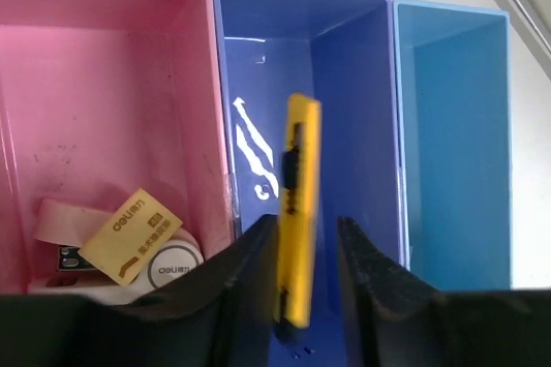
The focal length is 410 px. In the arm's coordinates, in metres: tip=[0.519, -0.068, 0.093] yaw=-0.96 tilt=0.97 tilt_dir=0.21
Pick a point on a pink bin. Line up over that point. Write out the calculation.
Pink bin: at (104, 88)
Where the gripper would land: (306, 223)
Offset right in the image ≈ -0.063 m
Offset up in the image ≈ 0.056 m
Image right, in the arm's axes = (cos(yaw), sin(yaw)) = (cos(-0.96), sin(-0.96)) = (0.574, -0.819)
Image up, in the arm's axes = (-sin(yaw), cos(yaw)) = (0.819, 0.574)
Move = offset right * image right + offset up * image up = -0.063 * (0.574, -0.819) + 0.056 * (0.819, 0.574) = (0.010, 0.084) m
Goal = tip + move = (0.519, -0.068) + (0.010, 0.084) = (0.529, 0.016) m
Distance to move = sqrt(0.010^2 + 0.084^2) = 0.085 m
Lined up already (within 0.02 m)? 0.085 >= 0.02, so no
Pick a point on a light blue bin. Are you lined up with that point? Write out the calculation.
Light blue bin: at (451, 49)
Where the gripper would land: (306, 223)
Offset right in the image ≈ 0.110 m
Offset up in the image ≈ 0.087 m
Image right, in the arm's axes = (cos(yaw), sin(yaw)) = (cos(-0.96), sin(-0.96)) = (0.574, -0.819)
Image up, in the arm's axes = (-sin(yaw), cos(yaw)) = (0.819, 0.574)
Move = offset right * image right + offset up * image up = 0.110 * (0.574, -0.819) + 0.087 * (0.819, 0.574) = (0.134, -0.040) m
Goal = tip + move = (0.519, -0.068) + (0.134, -0.040) = (0.653, -0.108) m
Distance to move = sqrt(0.134^2 + (-0.040)^2) = 0.140 m
Lined up (within 0.02 m)? 0.140 >= 0.02, so no
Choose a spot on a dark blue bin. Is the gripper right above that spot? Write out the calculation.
Dark blue bin: at (315, 41)
Where the gripper would land: (306, 223)
Offset right in the image ≈ 0.035 m
Offset up in the image ≈ 0.087 m
Image right, in the arm's axes = (cos(yaw), sin(yaw)) = (cos(-0.96), sin(-0.96)) = (0.574, -0.819)
Image up, in the arm's axes = (-sin(yaw), cos(yaw)) = (0.819, 0.574)
Move = offset right * image right + offset up * image up = 0.035 * (0.574, -0.819) + 0.087 * (0.819, 0.574) = (0.091, 0.021) m
Goal = tip + move = (0.519, -0.068) + (0.091, 0.021) = (0.610, -0.047) m
Distance to move = sqrt(0.091^2 + 0.021^2) = 0.093 m
Lined up (within 0.02 m)? 0.093 >= 0.02, so no
